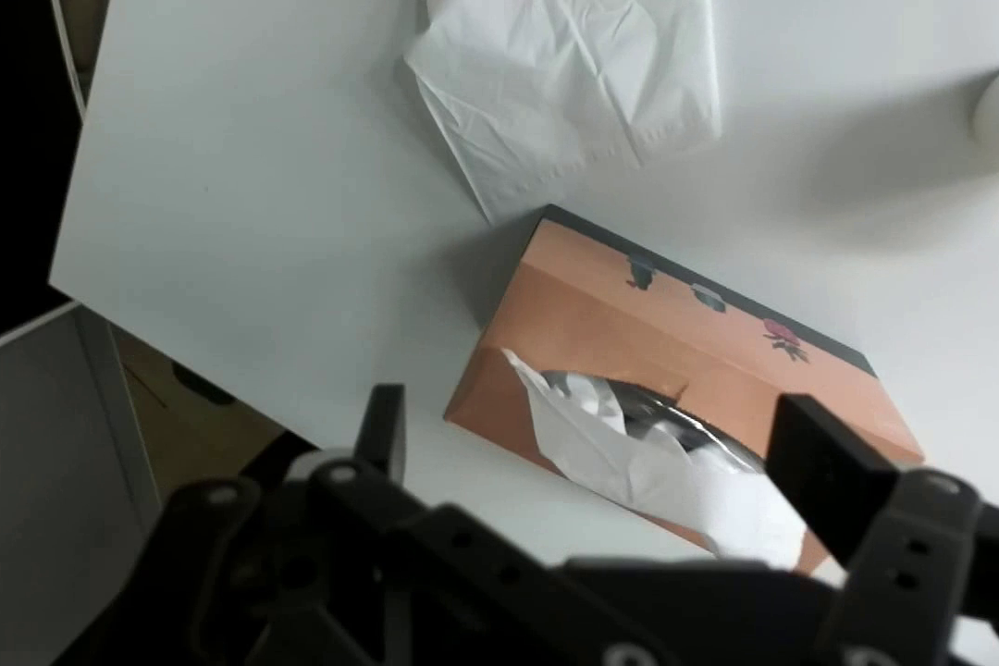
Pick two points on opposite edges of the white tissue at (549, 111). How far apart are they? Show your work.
Physical size ≈ 17.6 cm
Edge pixels: (430, 111), (718, 111)
Size in pixels = 718 - 430 = 288 px
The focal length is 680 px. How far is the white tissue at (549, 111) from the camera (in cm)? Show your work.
Depth = focal length × physical size / size in pixels = 680 × 17.6 / 288 = 41.6 cm
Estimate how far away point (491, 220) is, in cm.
47.9
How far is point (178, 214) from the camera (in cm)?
54.2
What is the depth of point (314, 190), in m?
0.504
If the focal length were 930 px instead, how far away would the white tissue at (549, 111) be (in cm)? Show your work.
Depth = focal length × physical size / size in pixels = 930 × 17.6 / 288 = 56.8 cm
